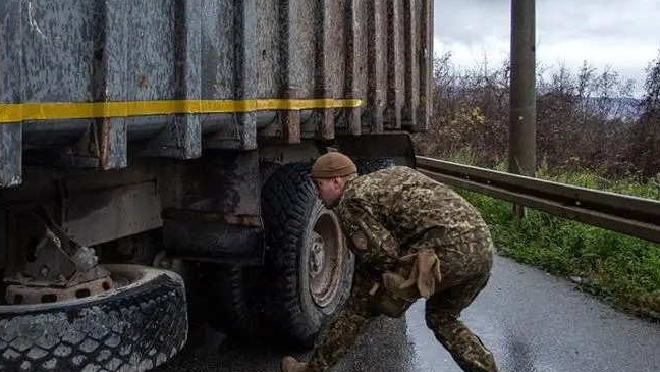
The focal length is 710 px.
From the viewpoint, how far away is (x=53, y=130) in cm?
206

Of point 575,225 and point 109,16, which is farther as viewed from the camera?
point 575,225

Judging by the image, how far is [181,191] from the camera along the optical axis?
3.53 m

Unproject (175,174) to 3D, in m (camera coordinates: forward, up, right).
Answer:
(3.50, 0.05, -0.78)

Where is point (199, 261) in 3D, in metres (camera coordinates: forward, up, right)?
(3.79, -0.41, -0.71)

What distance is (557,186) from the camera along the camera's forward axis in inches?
260

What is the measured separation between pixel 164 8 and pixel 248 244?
1444 millimetres

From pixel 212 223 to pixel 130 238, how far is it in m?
0.44

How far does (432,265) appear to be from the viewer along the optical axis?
11.0 feet

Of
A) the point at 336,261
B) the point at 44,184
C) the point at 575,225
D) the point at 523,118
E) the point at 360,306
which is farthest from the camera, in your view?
the point at 523,118

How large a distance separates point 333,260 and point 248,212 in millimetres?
1418

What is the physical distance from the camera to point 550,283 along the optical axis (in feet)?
20.1

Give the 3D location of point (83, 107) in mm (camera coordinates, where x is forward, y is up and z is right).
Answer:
(2153, 246, -781)

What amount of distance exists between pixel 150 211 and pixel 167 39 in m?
1.05

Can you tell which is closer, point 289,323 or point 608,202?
point 289,323

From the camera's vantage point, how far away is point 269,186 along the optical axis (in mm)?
4161

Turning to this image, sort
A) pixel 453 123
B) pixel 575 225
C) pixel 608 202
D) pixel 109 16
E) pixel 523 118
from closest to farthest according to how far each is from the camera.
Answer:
1. pixel 109 16
2. pixel 608 202
3. pixel 575 225
4. pixel 523 118
5. pixel 453 123

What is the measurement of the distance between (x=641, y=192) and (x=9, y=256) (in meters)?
7.29

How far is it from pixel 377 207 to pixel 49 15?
1.97m

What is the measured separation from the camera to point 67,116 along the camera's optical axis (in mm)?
2090

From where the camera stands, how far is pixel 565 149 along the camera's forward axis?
12.7 meters

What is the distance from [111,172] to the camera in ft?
9.81

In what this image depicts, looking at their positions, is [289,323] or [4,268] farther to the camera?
[289,323]
